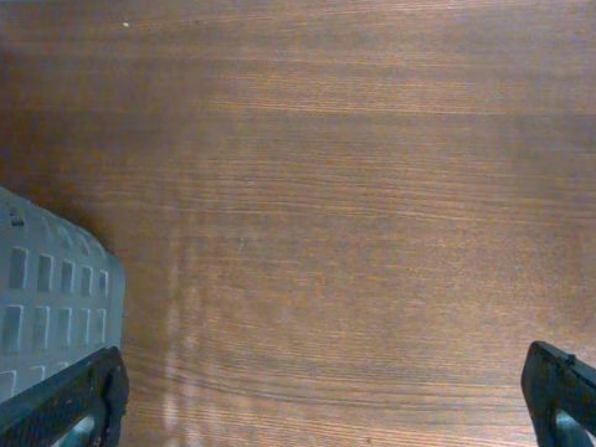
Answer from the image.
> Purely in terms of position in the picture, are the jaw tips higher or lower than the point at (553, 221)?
lower
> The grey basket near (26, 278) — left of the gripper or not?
yes
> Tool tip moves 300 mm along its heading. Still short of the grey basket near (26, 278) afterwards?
no
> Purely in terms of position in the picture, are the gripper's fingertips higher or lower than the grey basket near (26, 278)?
lower
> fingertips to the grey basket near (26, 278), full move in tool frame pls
184 mm left, 65 mm down, 134 mm forward
